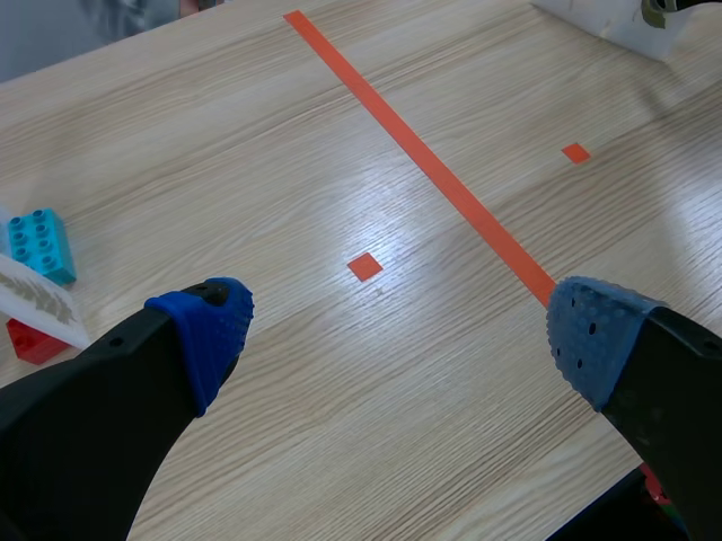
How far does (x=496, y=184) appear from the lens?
370 millimetres

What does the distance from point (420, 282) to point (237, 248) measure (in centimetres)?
14.5

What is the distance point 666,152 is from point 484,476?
31.7 cm

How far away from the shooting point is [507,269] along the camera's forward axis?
33.4 centimetres

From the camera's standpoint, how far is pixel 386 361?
30.5cm

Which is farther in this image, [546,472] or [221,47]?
[221,47]

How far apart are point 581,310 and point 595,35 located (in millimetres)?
480

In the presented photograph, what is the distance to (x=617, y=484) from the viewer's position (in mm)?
268

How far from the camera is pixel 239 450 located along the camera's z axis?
0.282 metres

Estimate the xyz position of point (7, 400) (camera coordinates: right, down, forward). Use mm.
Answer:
(-49, 17, 60)

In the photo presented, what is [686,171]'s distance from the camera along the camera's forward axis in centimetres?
37.0

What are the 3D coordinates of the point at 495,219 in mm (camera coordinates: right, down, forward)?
(104, -48, 354)

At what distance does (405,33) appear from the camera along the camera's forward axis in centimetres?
46.3

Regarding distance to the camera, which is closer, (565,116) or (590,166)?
(590,166)

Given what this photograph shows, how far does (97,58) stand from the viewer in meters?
0.463

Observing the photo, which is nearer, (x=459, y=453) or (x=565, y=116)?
(x=459, y=453)

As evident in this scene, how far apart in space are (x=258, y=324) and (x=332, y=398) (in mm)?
77

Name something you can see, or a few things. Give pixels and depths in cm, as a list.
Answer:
- table (283,148): 39.6 cm
